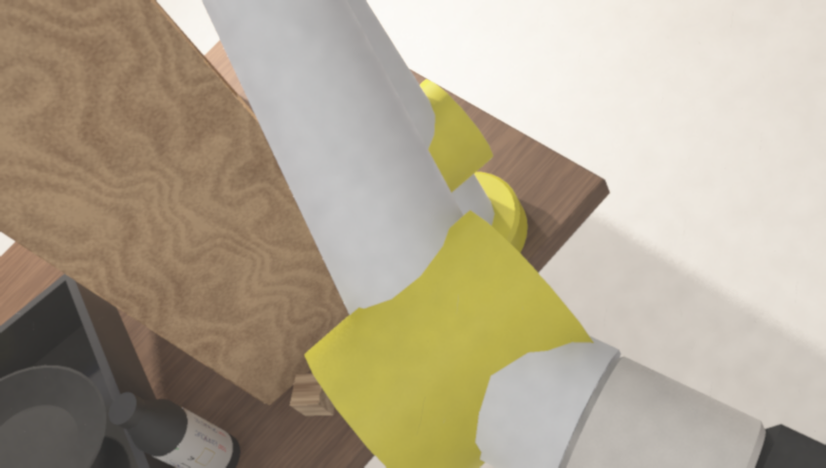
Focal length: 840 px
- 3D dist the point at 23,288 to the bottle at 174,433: 48.6 cm
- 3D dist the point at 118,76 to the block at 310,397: 38.2 cm
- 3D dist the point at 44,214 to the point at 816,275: 120.6 cm
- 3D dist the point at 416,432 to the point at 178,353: 67.3 cm
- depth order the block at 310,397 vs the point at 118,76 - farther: The block at 310,397
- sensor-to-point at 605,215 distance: 158.5 cm
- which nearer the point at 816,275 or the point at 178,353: The point at 178,353
